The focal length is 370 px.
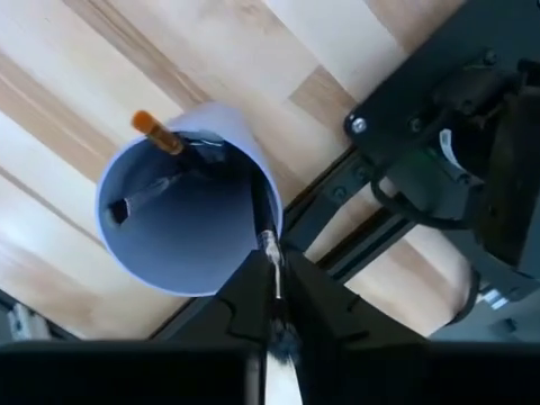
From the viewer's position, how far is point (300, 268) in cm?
9.2

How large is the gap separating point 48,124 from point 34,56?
0.046 metres

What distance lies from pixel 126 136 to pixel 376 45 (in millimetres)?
184

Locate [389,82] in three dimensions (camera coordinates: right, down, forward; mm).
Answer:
(74, -75, 235)

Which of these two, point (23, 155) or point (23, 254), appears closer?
point (23, 155)

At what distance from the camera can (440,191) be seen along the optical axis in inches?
10.38

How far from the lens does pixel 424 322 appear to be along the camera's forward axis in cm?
33.9

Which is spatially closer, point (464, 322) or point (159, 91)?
point (159, 91)

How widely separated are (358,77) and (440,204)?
4.19 inches

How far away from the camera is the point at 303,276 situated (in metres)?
0.087

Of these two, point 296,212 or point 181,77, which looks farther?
point 296,212

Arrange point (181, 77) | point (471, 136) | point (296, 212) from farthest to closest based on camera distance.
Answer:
point (296, 212), point (181, 77), point (471, 136)

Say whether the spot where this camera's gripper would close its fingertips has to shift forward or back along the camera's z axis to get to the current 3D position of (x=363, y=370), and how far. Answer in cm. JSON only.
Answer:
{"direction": "back", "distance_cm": 5.8}

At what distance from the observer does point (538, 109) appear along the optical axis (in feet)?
0.426

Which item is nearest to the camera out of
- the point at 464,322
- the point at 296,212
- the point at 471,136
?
the point at 471,136

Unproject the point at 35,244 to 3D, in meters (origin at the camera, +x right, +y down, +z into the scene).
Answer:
(-0.196, 0.035, 0.290)

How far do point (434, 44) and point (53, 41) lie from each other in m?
0.244

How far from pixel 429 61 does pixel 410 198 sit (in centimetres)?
9.1

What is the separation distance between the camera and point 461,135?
204 millimetres

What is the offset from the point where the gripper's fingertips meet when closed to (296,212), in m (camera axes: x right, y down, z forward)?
(0.017, -0.012, 0.168)

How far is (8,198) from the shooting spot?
27.2 centimetres

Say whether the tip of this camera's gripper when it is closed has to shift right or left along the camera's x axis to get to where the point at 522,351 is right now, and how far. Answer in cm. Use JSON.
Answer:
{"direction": "right", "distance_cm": 2.2}

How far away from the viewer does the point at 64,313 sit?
1.044ft

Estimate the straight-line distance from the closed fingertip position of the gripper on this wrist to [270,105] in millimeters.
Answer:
173

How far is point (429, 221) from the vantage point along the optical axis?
0.260 m

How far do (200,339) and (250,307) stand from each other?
0.046ft

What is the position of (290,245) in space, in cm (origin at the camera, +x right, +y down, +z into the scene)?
(1.4, 3.1, 26.7)
